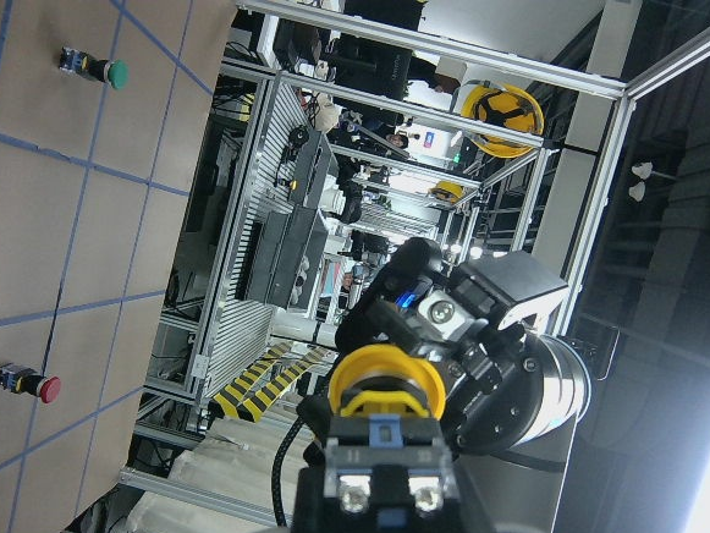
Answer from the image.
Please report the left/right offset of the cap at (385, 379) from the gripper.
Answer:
0.4cm to the right
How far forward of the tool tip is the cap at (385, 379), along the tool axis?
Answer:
approx. 3.2cm
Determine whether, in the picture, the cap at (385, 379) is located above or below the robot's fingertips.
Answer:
above
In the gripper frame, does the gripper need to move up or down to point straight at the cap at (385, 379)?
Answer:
up
